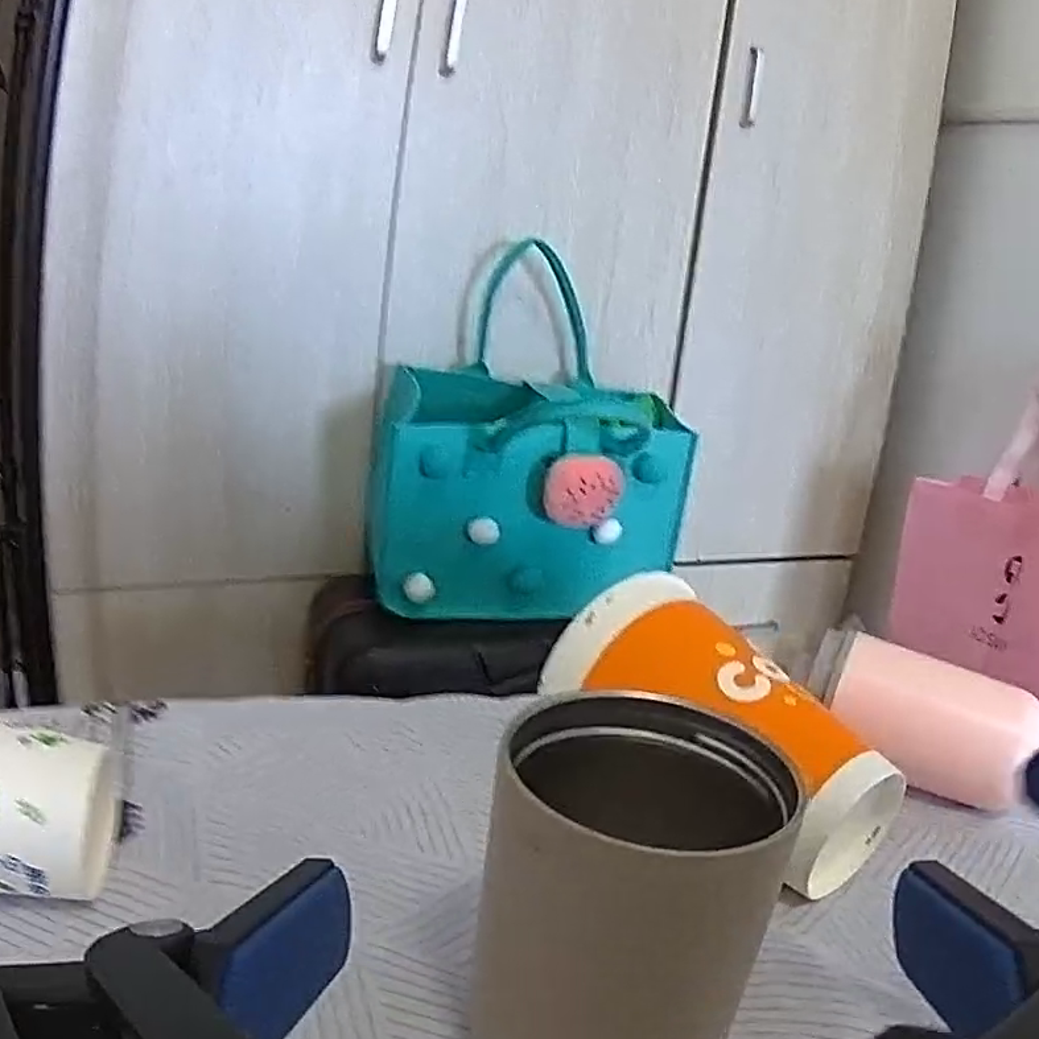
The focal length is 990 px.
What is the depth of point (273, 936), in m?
0.116
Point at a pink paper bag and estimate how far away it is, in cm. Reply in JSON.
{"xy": [1017, 594], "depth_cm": 101.2}
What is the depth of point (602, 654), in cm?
39.4
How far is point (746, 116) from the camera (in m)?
1.021
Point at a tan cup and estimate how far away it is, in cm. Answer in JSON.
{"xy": [621, 924], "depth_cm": 21.5}
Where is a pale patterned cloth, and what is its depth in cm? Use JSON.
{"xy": [363, 780], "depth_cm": 38.8}
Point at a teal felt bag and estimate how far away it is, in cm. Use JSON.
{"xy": [527, 502], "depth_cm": 88.6}
